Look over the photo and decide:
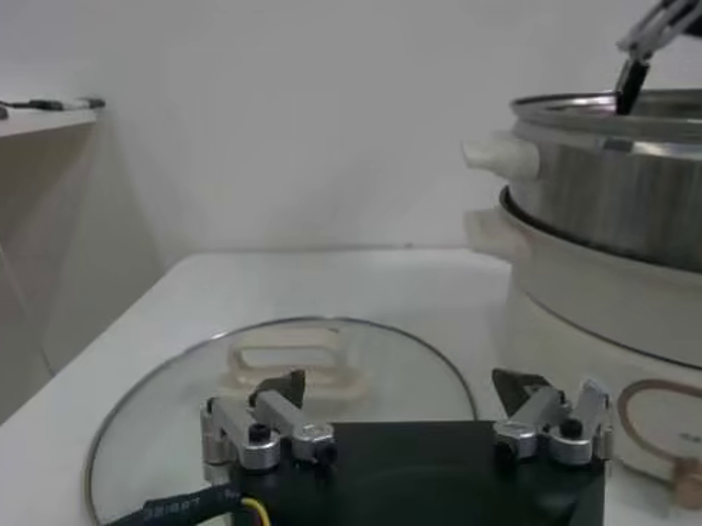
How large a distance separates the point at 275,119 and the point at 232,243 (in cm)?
19.2

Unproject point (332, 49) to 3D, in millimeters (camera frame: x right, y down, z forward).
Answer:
(-23, -271, 599)

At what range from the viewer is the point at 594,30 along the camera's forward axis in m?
0.560

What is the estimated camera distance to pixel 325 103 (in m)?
0.624

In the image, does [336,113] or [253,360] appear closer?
[253,360]

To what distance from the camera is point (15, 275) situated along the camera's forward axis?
2.466 ft

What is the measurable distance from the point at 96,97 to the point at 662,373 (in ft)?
2.331

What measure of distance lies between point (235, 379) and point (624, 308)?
0.271m

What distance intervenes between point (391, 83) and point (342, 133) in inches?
3.56

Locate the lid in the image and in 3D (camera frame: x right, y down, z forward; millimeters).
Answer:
(336,383), at (-10, 89, 345)

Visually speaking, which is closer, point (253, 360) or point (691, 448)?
point (691, 448)

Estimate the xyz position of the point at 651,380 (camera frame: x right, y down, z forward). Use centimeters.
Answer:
(17.4, 6.8, 26.0)

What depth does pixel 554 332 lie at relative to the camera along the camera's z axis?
31.0 cm

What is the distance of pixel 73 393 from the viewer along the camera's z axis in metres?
0.410

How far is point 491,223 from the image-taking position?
13.79 inches

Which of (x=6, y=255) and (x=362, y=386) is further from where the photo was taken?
(x=6, y=255)

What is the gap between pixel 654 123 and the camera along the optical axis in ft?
0.714

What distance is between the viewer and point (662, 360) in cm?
25.6
